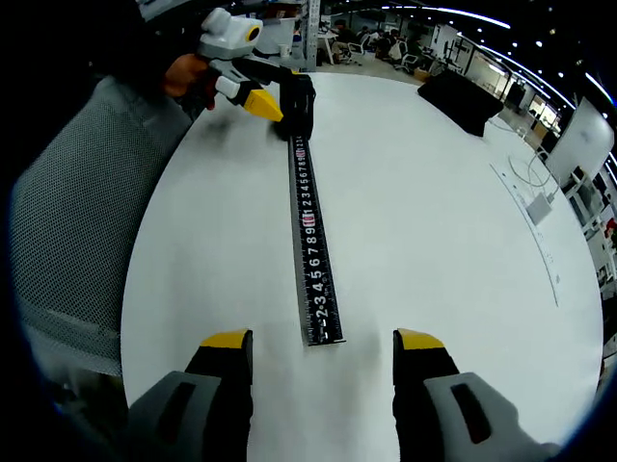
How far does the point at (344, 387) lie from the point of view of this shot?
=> 11.9 centimeters
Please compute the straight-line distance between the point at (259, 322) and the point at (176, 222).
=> 14.3 centimeters
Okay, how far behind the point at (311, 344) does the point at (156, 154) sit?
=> 11.6 centimeters
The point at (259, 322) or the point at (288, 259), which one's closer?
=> the point at (259, 322)
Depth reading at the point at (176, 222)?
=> 18.6 centimeters
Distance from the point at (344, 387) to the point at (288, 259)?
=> 11.3 centimeters
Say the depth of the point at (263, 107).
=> 19.3 centimeters
